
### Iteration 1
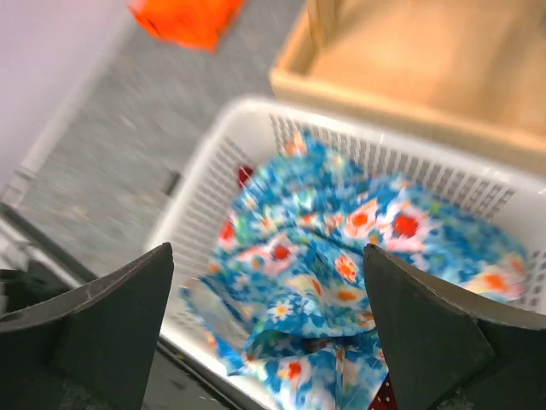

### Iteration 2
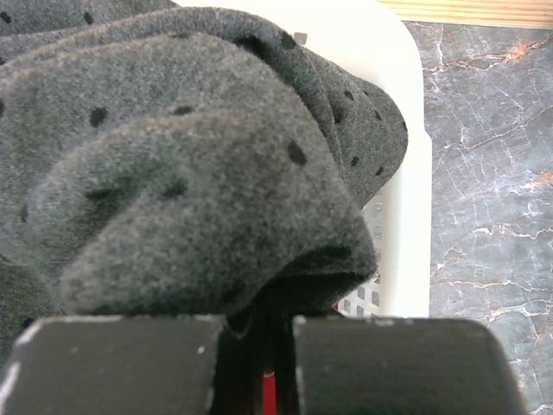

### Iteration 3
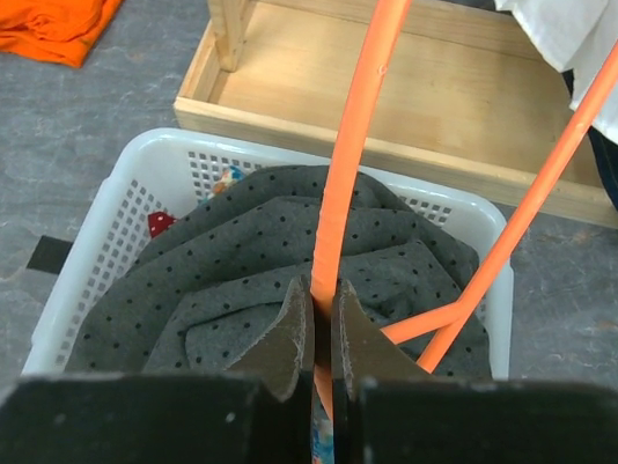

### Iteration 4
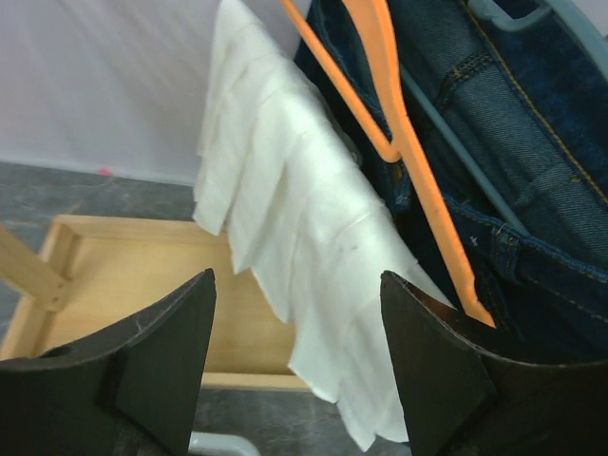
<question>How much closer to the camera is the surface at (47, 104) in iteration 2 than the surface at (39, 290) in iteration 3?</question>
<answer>393 millimetres</answer>
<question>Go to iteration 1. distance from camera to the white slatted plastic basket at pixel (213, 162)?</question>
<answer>371 millimetres</answer>
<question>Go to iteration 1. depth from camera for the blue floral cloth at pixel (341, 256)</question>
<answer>301 millimetres</answer>
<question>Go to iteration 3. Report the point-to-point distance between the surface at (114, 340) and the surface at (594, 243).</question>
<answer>499 millimetres</answer>
